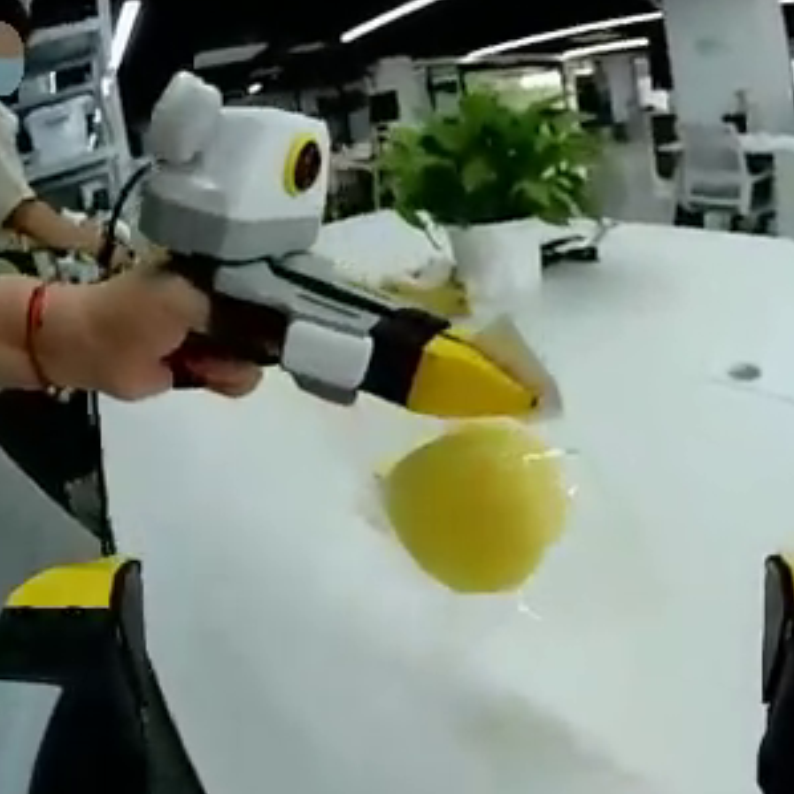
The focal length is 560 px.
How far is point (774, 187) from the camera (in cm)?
280.1
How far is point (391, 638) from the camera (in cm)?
31.2
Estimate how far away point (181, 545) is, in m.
0.419
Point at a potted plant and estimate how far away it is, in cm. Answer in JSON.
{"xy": [487, 168], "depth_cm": 76.5}
